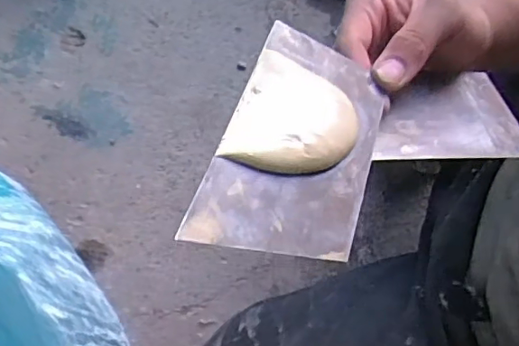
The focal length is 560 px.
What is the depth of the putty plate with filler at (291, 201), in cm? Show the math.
Opposite edges: (302, 33), (203, 245)
Physical size ≈ 11.5 cm
Size in pixels = √((302 − 203)² + (245 − 33)²) = 234 px
Depth = focal length × physical size ÷ size in pixels = 560 × 11.5 ÷ 234 = 27.5 cm
